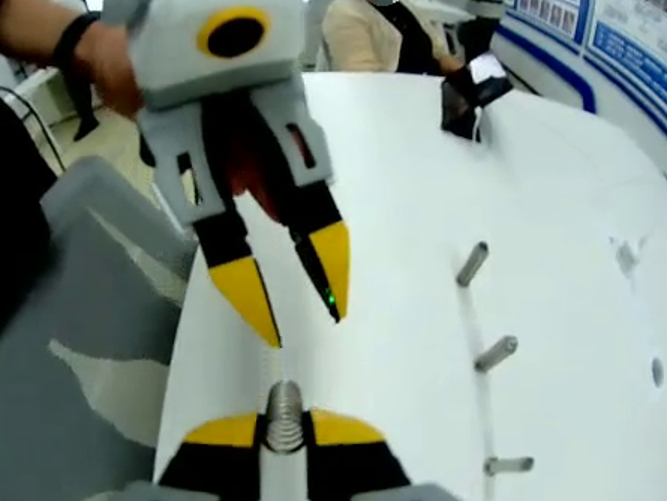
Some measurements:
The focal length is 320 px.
**Question:** how far between the spot at (442, 441) and the spot at (481, 441)
1: 2.6 cm
2: 5.4 cm
3: 7.7 cm
4: 3.8 cm
**Answer:** 4: 3.8 cm

**Question:** How much distance lies between the spot at (35, 401) and the spot at (327, 408), point to point?
1: 25.7 cm
2: 14.7 cm
3: 8.4 cm
4: 4.8 cm
**Answer:** 1: 25.7 cm

**Question:** What's the 3D distance the spot at (237, 294) to the spot at (167, 186)?
1: 8.5 cm
2: 5.8 cm
3: 2.7 cm
4: 3.9 cm
**Answer:** 2: 5.8 cm

**Question:** Is the spot at (327, 408) set back farther from the camera than the spot at (167, 186)?
1: No
2: Yes
**Answer:** 2: Yes

**Question:** Checking: how far is the spot at (481, 441) from my camera right now?
1: 8.5 cm
2: 13.4 cm
3: 21.0 cm
4: 5.4 cm
**Answer:** 3: 21.0 cm

**Question:** From where this photo was taken, how far away is the spot at (237, 294)?
1: 27.9 cm
2: 40.7 cm
3: 19.1 cm
4: 13.1 cm
**Answer:** 4: 13.1 cm

